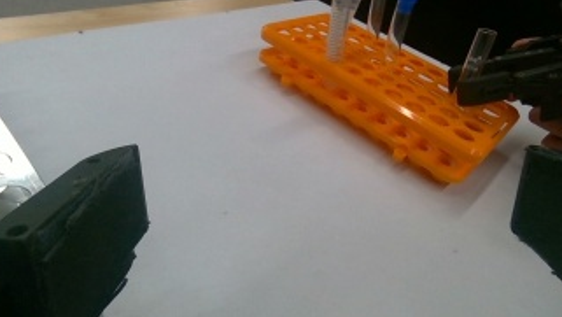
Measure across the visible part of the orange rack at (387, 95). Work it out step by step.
Actual span ~ 24.2 cm
Edge pixels: (265, 26), (489, 153)
Span in pixels = sqrt((489 - 265)**2 + (153 - 26)**2) = 257 px
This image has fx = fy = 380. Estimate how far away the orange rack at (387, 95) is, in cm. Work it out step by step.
Distance = focal length * actual span / span in pixels = 380 * 24.2 / 257 = 35.8 cm
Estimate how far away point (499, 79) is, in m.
0.308
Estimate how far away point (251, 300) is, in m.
0.210
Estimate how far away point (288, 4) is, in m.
0.607
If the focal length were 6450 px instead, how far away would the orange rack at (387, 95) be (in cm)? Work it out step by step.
Distance = focal length * actual span / span in pixels = 6450 * 24.2 / 257 = 607.4 cm
